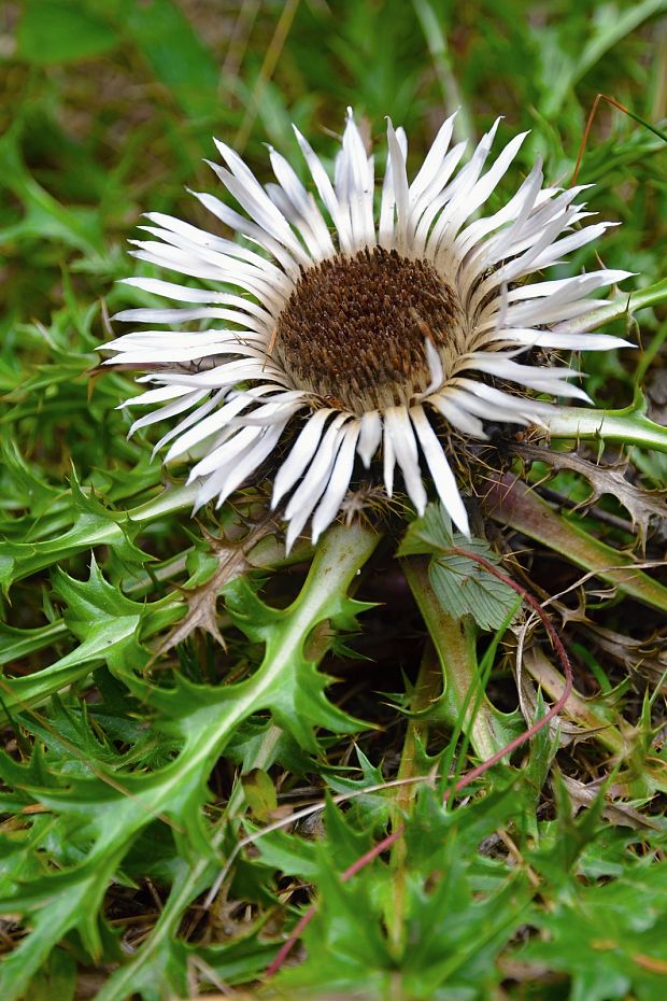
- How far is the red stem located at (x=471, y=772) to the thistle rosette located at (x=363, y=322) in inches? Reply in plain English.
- The distance is about 3.1in.
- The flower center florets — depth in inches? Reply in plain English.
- About 9.4in.
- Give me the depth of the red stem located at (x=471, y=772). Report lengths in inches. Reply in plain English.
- 8.6in.
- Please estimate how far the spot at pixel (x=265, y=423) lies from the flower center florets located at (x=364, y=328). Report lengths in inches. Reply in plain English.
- It's about 1.2in.
